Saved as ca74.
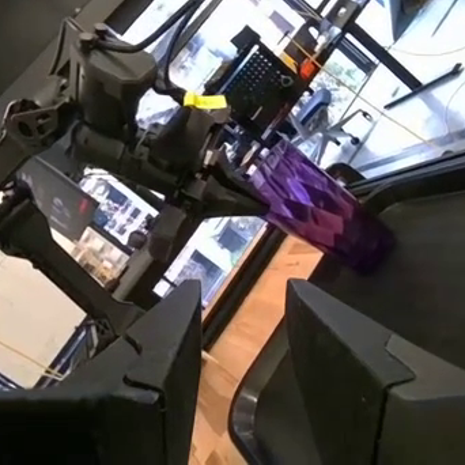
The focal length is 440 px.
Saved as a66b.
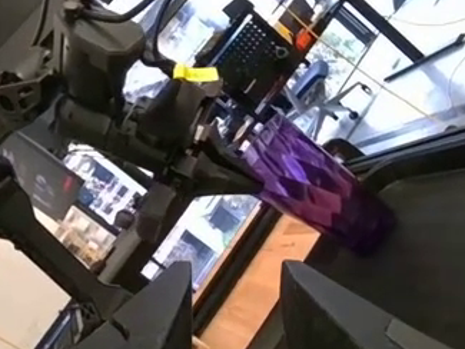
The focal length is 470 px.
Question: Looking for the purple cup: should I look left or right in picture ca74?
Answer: right

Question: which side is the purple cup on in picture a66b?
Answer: right

